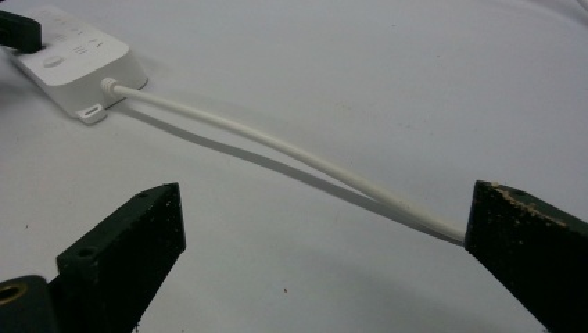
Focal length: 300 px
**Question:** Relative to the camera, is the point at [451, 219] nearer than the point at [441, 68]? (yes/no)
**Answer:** yes

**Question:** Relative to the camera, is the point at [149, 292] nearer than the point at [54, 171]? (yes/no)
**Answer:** yes

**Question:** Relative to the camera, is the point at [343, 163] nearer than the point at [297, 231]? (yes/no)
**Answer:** no

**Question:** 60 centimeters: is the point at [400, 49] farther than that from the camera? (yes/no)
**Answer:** no

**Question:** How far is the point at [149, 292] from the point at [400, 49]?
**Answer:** 25.5 centimeters

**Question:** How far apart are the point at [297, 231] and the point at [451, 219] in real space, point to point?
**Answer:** 7.6 centimeters

